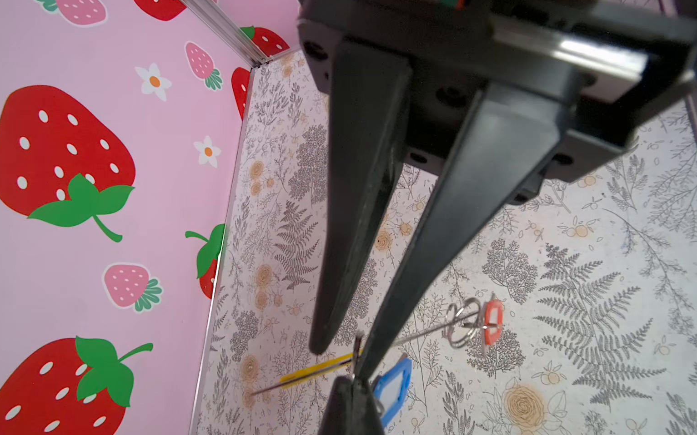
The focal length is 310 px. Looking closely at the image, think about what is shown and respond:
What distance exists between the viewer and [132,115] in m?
0.539

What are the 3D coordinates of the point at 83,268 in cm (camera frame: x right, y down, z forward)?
(-39.7, 7.1, 46.3)

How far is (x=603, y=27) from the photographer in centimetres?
7.0

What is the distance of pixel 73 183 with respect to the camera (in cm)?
46.1

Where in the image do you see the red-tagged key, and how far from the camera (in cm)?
[492,318], 36.7 cm

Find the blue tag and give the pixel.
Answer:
(394,384)

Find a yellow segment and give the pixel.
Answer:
[313, 372]

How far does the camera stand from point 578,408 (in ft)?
1.016

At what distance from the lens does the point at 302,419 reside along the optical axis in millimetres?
453

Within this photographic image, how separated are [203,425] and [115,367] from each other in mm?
175

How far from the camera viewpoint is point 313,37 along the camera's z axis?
84 mm

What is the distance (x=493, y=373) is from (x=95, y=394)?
0.566 metres

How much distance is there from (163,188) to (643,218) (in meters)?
0.709

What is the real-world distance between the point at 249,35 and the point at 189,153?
324 millimetres

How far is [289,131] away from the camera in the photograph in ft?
2.066

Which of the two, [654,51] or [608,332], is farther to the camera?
[608,332]

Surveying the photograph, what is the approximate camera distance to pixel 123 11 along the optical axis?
1.773 feet

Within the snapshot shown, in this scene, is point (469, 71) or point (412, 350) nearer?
point (469, 71)

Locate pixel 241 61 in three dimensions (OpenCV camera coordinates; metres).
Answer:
(-0.267, -0.364, 0.762)
